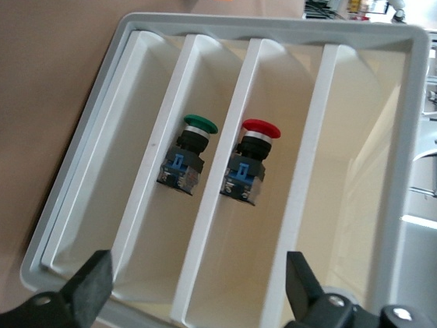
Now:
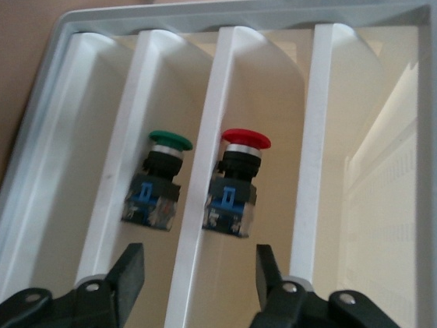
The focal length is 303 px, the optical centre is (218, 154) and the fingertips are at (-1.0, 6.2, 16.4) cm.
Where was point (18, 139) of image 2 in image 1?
[84, 110]
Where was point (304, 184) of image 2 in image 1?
[300, 165]
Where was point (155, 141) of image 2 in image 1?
[187, 123]
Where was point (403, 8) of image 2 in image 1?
[394, 38]
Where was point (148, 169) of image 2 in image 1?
[180, 144]
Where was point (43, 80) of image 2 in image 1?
[107, 67]
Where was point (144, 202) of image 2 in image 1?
[176, 169]
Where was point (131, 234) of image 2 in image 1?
[163, 193]
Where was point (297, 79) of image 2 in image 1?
[309, 85]
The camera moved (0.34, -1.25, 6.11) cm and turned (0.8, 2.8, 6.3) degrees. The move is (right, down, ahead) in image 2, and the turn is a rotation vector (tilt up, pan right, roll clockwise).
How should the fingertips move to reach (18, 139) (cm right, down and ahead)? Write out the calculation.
Match in image 1: (84, 110)
Lens distortion: small
Without the rotation = (84, 110) rotated by (-0.8, -2.8, -6.3) degrees = (62, 129)
Parallax in x = 62 - 18 = 44 px
Pixels from centre = 62 - 218 = -156 px
Depth = (focal length × move right - pixels from centre × move ahead) / parallax = (303 × 0.34 - (-156) × 6.11) / 44 = (103.02 - (-953.16)) / 44 = 1056.18 / 44 = 24.0 cm
Right of the camera ≈ -16.0 cm
Down from the camera ≈ -1.3 cm
Offset = (right, down, depth) - fingertips = (-16.0, -1.3, 24.0) - (-1.0, 6.2, 16.4) = (-15.0, -7.5, 7.6) cm
Between the fingers? no
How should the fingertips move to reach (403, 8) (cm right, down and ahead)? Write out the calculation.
Match in image 1: (394, 38)
Lens distortion: small
Without the rotation = (394, 38) rotated by (-0.8, -2.8, -6.3) degrees = (361, 28)
Parallax in x = 361 - 403 = -42 px
Pixels from centre = 361 - 218 = 143 px
Depth = (focal length × move right - pixels from centre × move ahead) / parallax = (303 × 0.34 - 143 × 6.11) / (-42) = (103.02 - 873.73) / (-42) = -770.71 / (-42) = 18.4 cm
Right of the camera ≈ 11.4 cm
Down from the camera ≈ -9.0 cm
Offset = (right, down, depth) - fingertips = (11.4, -9.0, 18.4) - (-1.0, 6.2, 16.4) = (12.4, -15.2, 2.0) cm
Between the fingers? no
